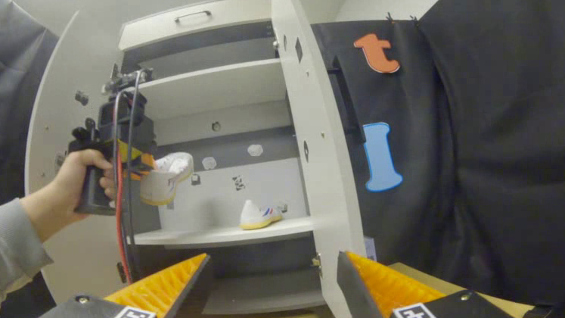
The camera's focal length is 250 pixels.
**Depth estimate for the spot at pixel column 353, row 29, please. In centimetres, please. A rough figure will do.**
~105 centimetres

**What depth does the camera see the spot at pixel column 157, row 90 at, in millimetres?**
~607 millimetres

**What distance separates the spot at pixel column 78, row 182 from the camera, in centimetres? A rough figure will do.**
~24 centimetres

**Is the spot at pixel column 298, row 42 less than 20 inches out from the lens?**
Yes

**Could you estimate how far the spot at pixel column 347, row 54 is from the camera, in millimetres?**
~1027 millimetres

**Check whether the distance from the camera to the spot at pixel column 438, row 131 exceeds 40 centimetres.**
Yes

